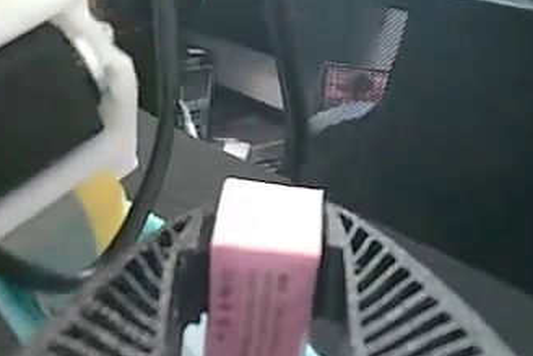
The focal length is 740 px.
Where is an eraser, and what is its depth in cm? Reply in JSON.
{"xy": [260, 329], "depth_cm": 12.8}
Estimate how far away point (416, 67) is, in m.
0.761
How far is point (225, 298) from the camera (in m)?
0.124
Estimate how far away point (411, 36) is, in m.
0.758
